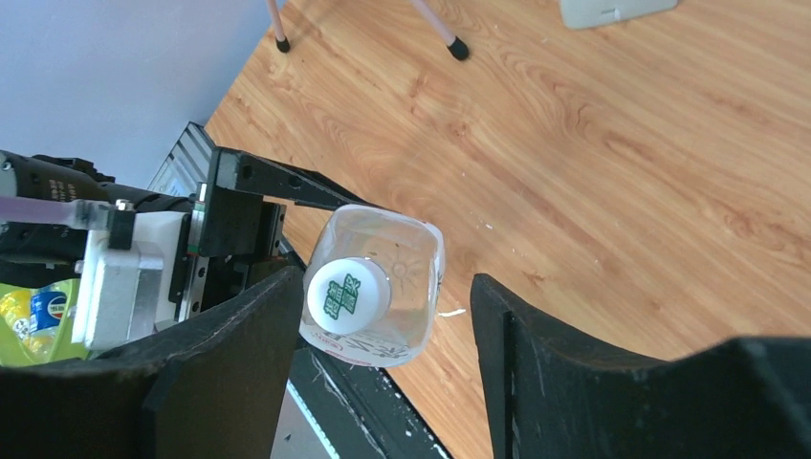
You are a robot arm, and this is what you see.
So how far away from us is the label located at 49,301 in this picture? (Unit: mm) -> Roughly 810 millimeters.
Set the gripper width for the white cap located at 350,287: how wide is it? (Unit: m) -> Roughly 0.032 meters.
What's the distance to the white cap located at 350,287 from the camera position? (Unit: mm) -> Roughly 155 millimeters.
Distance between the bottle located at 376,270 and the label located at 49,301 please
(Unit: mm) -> Roughly 958 millimeters.
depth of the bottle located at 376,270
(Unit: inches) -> Roughly 6.3 inches.
